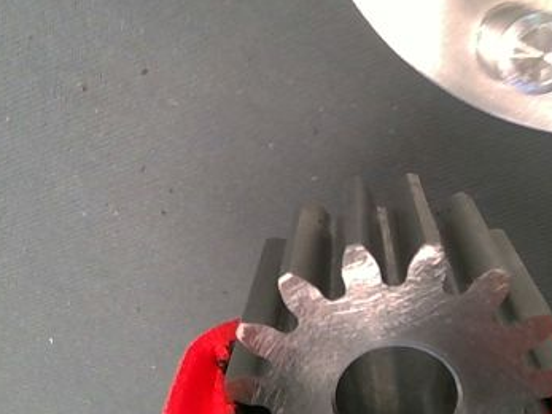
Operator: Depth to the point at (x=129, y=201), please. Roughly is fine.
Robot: 16 centimetres
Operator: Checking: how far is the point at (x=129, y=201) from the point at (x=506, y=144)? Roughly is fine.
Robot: 9 centimetres
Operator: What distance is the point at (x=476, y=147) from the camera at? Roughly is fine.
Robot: 14 centimetres
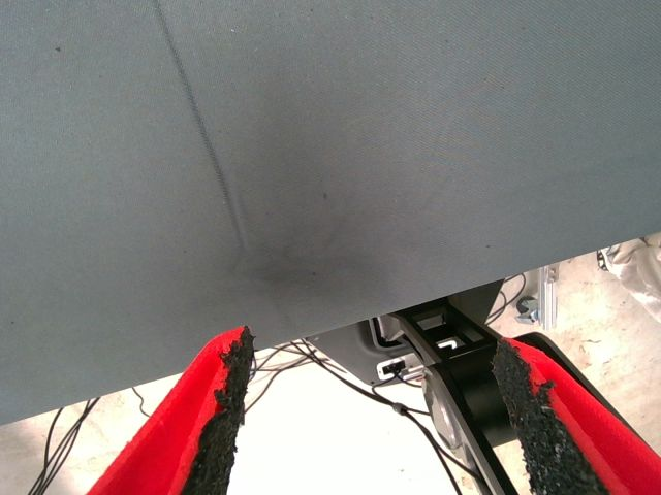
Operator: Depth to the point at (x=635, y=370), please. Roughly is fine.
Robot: 168 centimetres
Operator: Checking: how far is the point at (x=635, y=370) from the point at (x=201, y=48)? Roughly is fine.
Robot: 209 centimetres
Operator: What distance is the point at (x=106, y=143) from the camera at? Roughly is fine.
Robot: 18 centimetres
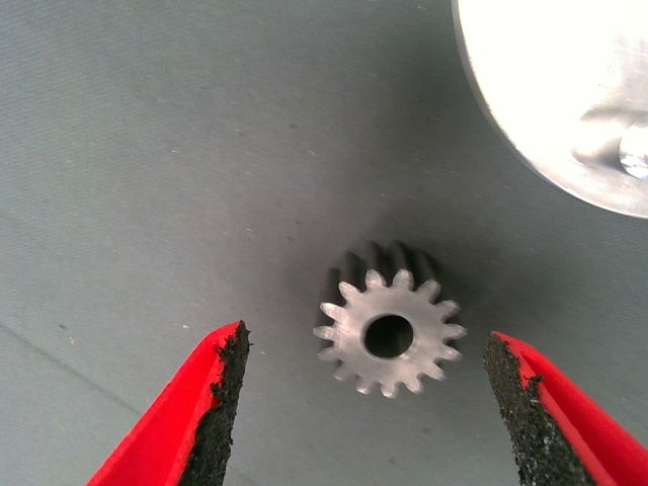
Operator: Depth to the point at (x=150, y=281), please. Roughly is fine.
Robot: 13 centimetres
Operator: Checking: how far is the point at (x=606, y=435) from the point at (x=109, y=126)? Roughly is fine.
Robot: 14 centimetres
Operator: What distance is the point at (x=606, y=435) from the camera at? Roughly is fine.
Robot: 6 centimetres
